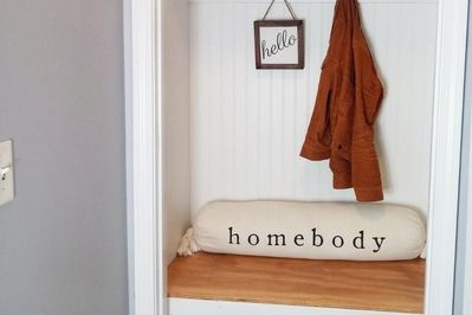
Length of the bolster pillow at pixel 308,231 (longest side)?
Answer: 71.7 centimeters
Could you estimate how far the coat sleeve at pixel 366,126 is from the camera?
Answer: 243.6 centimeters
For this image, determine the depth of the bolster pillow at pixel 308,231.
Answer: 246.3 centimeters
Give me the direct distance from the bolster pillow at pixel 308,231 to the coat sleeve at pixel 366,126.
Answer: 36.6 centimeters
